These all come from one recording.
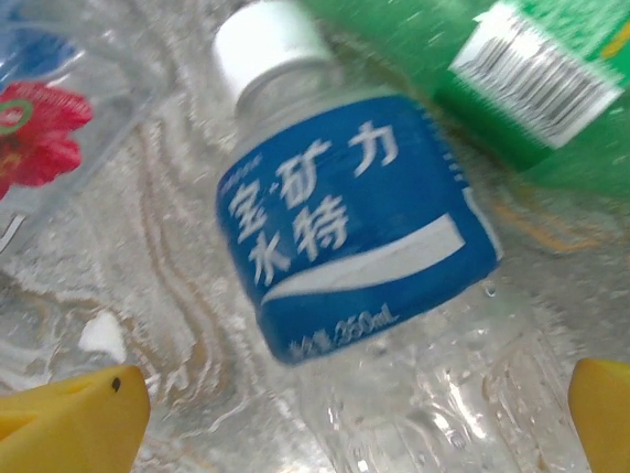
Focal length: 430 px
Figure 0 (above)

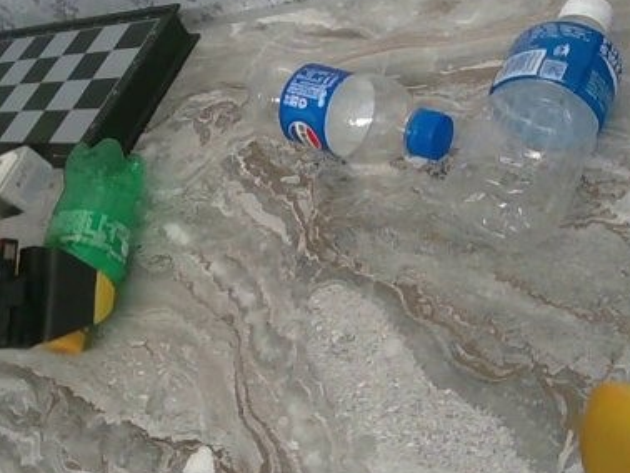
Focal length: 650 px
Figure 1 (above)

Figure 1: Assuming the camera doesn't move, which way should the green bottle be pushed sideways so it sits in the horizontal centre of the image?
right
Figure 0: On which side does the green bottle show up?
right
